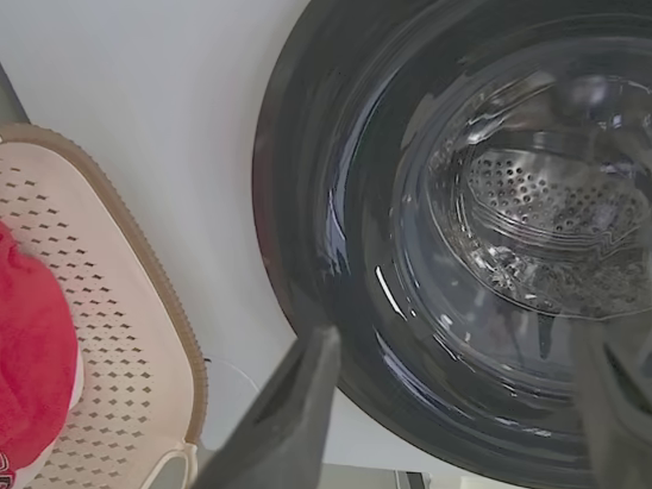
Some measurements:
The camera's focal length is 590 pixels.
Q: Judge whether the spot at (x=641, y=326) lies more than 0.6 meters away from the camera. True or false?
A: false
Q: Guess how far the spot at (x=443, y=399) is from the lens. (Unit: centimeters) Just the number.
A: 50.3
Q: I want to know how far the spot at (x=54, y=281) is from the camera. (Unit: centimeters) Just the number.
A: 52.1
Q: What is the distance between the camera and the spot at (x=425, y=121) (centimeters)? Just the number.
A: 40.8
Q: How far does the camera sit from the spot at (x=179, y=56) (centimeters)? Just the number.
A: 46.1
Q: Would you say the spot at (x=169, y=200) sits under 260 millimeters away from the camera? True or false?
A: false
